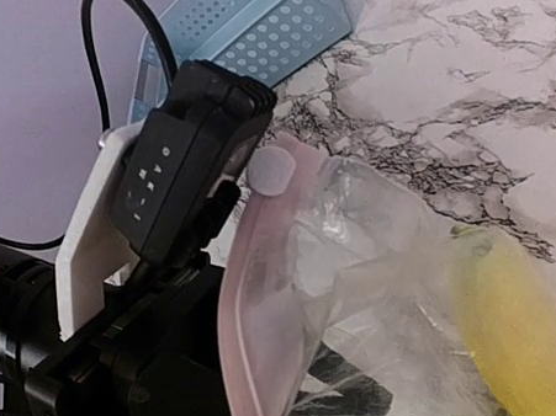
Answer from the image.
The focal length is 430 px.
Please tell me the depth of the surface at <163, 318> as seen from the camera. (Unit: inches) 5.1 in
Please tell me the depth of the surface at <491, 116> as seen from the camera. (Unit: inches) 10.7 in
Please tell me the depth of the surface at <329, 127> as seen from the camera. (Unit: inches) 14.9 in
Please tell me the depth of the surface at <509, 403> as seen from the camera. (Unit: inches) 7.4 in
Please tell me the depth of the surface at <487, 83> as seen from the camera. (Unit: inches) 11.0 in
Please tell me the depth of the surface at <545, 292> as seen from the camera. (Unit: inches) 8.2 in
